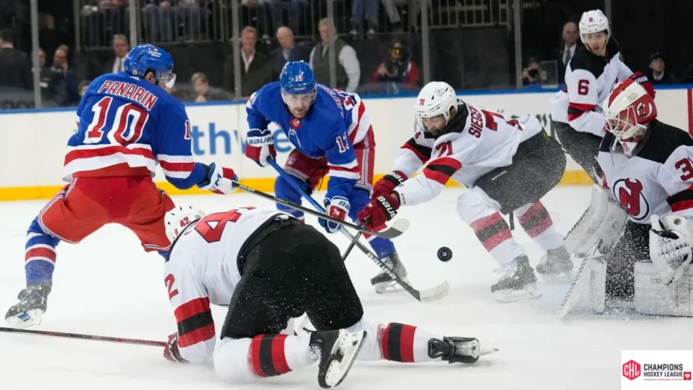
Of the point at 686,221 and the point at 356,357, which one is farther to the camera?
the point at 686,221

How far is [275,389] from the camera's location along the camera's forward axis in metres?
5.54

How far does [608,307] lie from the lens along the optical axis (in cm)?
733

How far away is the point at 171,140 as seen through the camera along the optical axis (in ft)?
25.0

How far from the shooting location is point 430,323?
7.31 meters

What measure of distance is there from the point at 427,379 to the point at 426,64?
1094 cm

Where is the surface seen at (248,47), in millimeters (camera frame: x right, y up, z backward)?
(-843, 1269, -16672)

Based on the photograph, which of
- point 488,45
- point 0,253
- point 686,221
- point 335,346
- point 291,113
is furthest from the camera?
point 488,45

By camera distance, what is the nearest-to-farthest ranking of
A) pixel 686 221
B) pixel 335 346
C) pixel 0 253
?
1. pixel 335 346
2. pixel 686 221
3. pixel 0 253

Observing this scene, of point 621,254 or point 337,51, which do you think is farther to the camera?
point 337,51

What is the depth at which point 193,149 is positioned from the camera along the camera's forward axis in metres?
16.0

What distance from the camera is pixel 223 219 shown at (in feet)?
18.9

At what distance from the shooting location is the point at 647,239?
7406 mm

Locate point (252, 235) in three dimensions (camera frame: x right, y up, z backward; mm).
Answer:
(-272, -116, -5578)

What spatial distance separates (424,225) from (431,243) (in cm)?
120

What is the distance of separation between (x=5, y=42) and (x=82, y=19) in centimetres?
71

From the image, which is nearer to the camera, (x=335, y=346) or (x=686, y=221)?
(x=335, y=346)

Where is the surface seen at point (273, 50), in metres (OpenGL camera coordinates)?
(-0.64, 1.26, -16.83)

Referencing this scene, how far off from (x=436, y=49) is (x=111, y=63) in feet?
9.60

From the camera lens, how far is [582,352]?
6.14 meters

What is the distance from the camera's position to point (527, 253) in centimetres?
1000

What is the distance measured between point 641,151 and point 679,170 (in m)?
0.24

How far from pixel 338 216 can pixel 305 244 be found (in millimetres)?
2713
